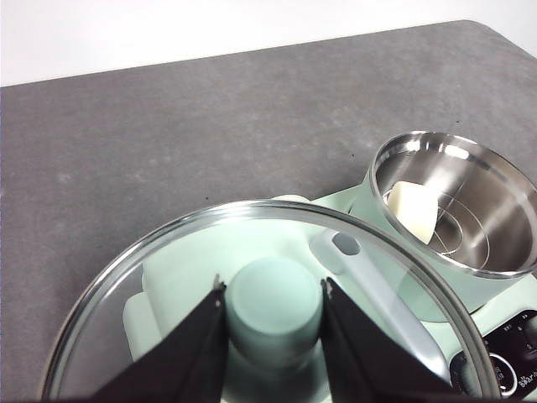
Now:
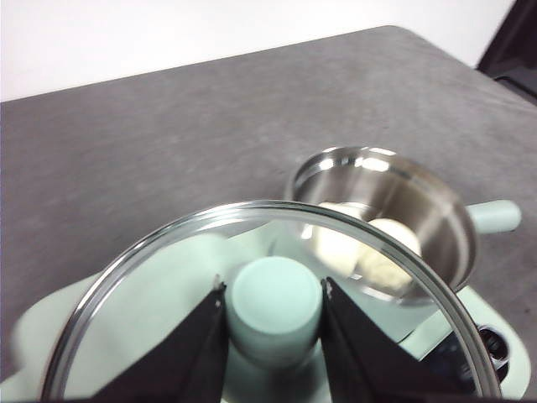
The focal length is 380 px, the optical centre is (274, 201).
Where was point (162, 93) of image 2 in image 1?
[244, 73]
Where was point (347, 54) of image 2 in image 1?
[422, 47]
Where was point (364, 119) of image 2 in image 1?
[436, 111]
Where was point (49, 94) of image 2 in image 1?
[146, 67]
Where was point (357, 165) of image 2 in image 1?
[439, 150]
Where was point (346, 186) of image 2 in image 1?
[425, 171]
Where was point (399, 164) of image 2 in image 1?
[479, 153]
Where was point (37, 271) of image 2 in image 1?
[139, 220]
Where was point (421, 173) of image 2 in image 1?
[500, 163]
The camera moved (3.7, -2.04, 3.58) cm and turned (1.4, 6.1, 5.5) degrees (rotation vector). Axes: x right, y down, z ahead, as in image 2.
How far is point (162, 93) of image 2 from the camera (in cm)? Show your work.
Same point in image 1: (244, 73)
Lens distortion: small
Without the rotation = (244, 73) rotated by (-1.4, -6.1, -5.5) degrees = (191, 87)
Shift in x = 191 - 162 = 29 px
Pixels from centre = 191 - 274 = -83 px
Depth = (focal length * move right - pixels from centre * move ahead) / shift = (380 * 3.7 - (-83) * 3.58) / 29 = (1406 - (-297.14)) / 29 = 1703.14 / 29 = 58.7 cm
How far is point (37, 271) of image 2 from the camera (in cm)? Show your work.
Same point in image 1: (139, 220)
Lens distortion: small
Without the rotation = (139, 220) rotated by (-1.4, -6.1, -5.5) degrees = (94, 246)
Shift in x = 94 - 37 = 57 px
Pixels from centre = 94 - 274 = -180 px
Depth = (focal length * move right - pixels from centre * move ahead) / shift = (380 * 3.7 - (-180) * 3.58) / 57 = (1406 - (-644.4)) / 57 = 2050.4 / 57 = 36.0 cm
